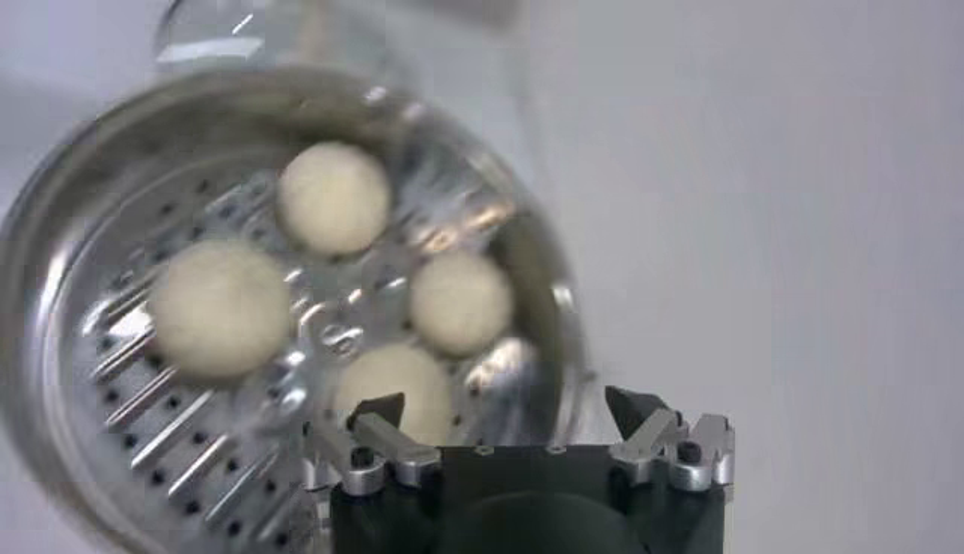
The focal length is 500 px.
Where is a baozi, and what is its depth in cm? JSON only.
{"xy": [335, 196], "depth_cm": 31.7}
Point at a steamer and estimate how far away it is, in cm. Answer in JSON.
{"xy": [45, 228], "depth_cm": 22.1}
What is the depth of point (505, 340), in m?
0.355
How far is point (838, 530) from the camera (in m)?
0.355
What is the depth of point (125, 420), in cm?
24.6
